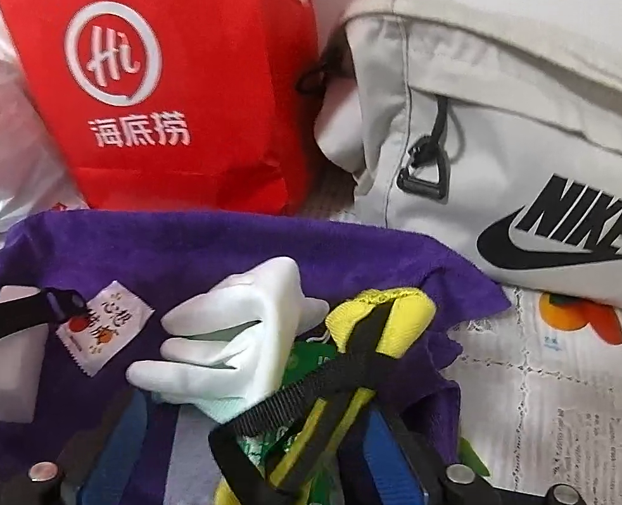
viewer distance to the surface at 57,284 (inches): 10.8
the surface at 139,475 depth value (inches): 6.6
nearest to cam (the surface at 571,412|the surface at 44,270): surface at 571,412
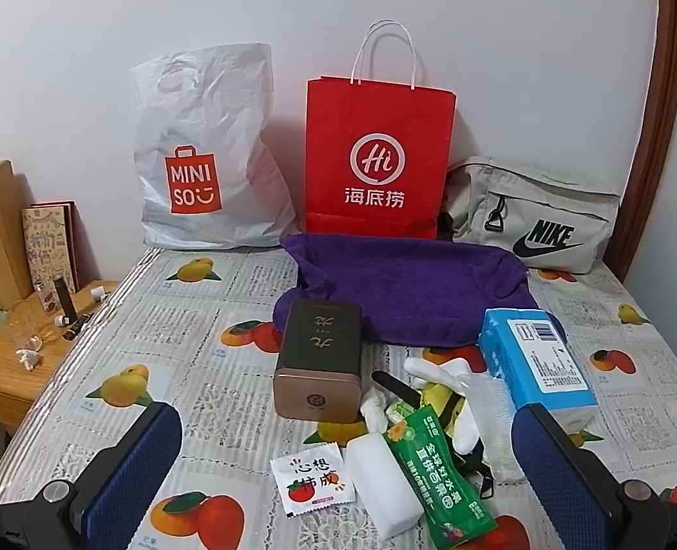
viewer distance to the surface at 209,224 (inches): 23.1
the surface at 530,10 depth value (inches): 22.0
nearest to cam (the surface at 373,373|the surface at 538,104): surface at 373,373
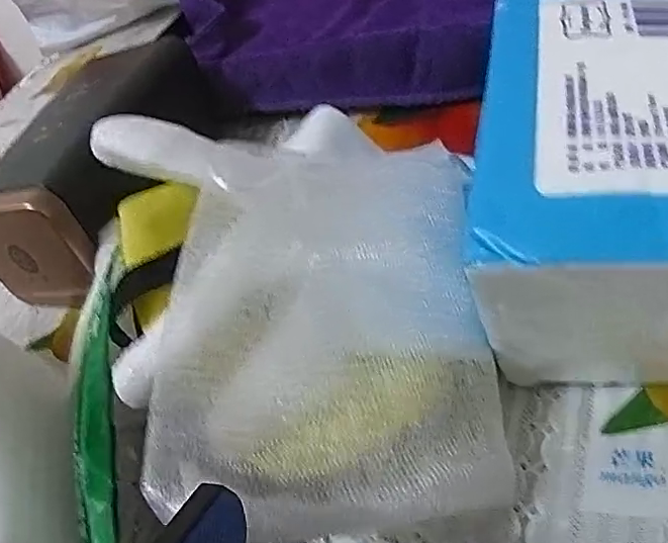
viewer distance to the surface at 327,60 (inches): 11.1
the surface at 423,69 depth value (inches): 10.6
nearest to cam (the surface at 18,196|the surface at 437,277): surface at 437,277
